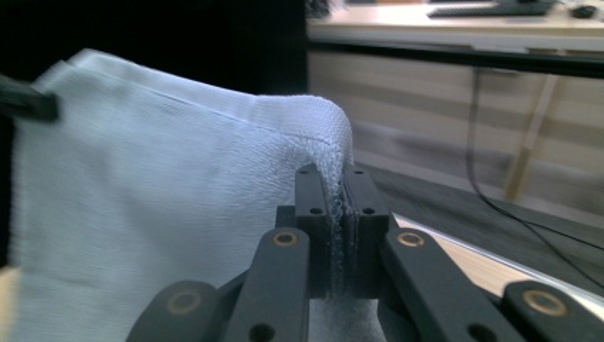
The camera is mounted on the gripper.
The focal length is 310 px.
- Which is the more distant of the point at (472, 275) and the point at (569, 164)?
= point at (569, 164)
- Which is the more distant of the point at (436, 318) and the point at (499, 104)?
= point at (499, 104)
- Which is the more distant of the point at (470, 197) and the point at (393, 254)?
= point at (470, 197)
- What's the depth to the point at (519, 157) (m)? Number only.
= 1.274
